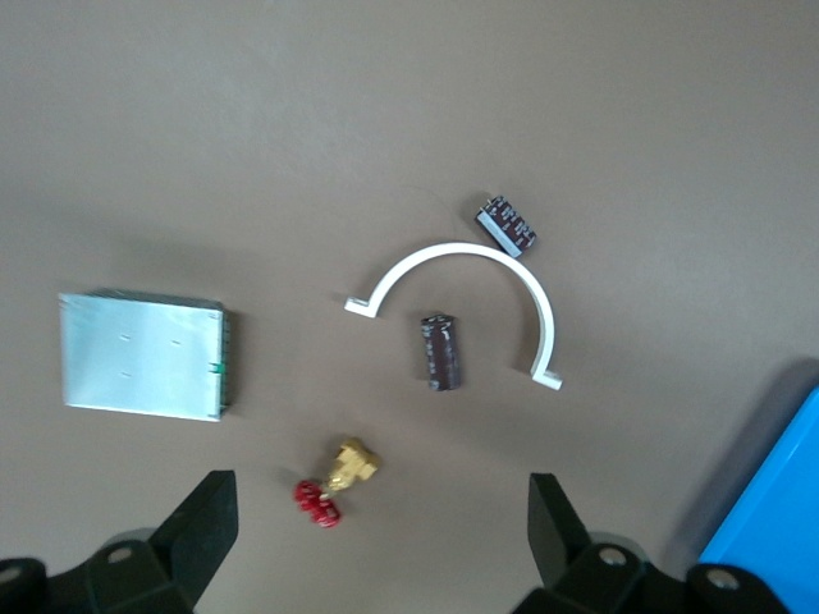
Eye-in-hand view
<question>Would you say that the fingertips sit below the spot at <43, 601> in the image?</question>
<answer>no</answer>
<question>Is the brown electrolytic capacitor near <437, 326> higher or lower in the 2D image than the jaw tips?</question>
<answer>higher</answer>
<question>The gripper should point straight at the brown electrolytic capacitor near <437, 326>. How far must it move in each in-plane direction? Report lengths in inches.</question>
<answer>right: 1.2 inches, then up: 1.1 inches</answer>
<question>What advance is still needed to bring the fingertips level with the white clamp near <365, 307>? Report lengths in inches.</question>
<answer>10.1 inches</answer>
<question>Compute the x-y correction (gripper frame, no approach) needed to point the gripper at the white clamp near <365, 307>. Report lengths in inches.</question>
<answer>left: 1.2 inches, then up: 1.7 inches</answer>
